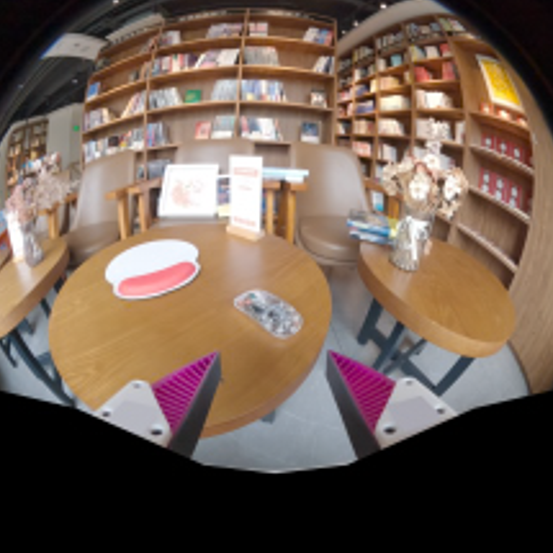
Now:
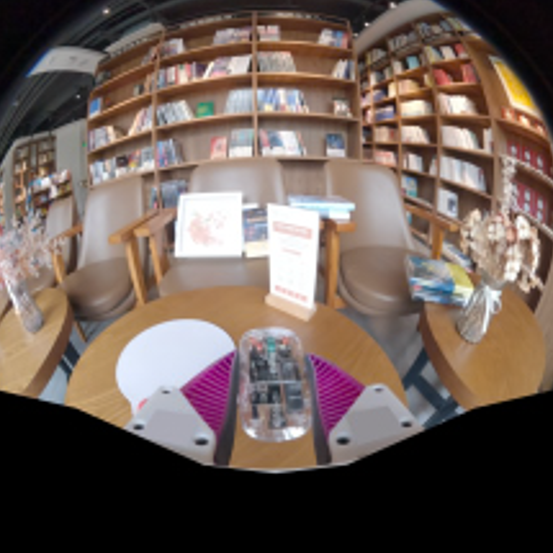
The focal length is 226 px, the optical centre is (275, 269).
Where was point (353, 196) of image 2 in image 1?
[313, 170]
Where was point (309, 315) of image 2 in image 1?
[257, 237]
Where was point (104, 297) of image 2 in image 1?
[94, 246]
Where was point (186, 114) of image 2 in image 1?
[175, 100]
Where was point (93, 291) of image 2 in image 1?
[85, 243]
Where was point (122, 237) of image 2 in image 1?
[116, 194]
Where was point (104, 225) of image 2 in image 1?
[97, 192]
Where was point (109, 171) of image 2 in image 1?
[101, 150]
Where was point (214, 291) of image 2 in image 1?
[188, 226]
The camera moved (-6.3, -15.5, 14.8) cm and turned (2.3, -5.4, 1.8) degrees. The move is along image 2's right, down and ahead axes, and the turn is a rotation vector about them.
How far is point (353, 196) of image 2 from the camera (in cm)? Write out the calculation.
Same point in image 1: (313, 170)
Lens distortion: too large to triangulate
Depth ≈ 100.5 cm
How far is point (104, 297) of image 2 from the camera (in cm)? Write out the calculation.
Same point in image 1: (94, 246)
Lens distortion: too large to triangulate
Depth ≈ 67.2 cm
